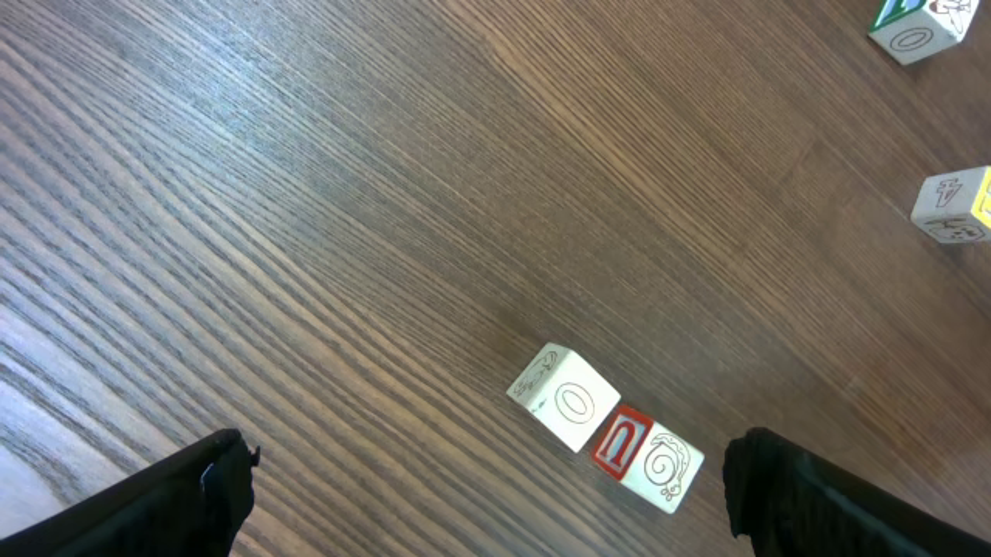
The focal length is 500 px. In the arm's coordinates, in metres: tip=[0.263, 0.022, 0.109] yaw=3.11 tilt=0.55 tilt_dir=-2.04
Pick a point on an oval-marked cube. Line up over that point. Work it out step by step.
Oval-marked cube: pixel (920, 25)
Going straight down, the gripper lands at: (421, 368)
Gap right in the image ≈ 0.255 m
Gap up in the image ≈ 0.176 m
Image right, in the arm's axes = (cos(yaw), sin(yaw)) = (cos(3.11), sin(3.11)) = (-1.000, 0.032)
Image up, in the arm's axes = (-sin(yaw), cos(yaw)) = (-0.032, -1.000)
Move = gap right × image right + gap up × image up = 0.255 × (-1.000, 0.032) + 0.176 × (-0.032, -1.000) = (-0.261, -0.168) m
New position = tip + move = (0.263, 0.022) + (-0.261, -0.168) = (0.002, -0.146) m
Length of the move = √((-0.261)² + (-0.168)²) = 0.310 m
Already lined up (within 0.02 m)? 0.310 ≥ 0.02, so no
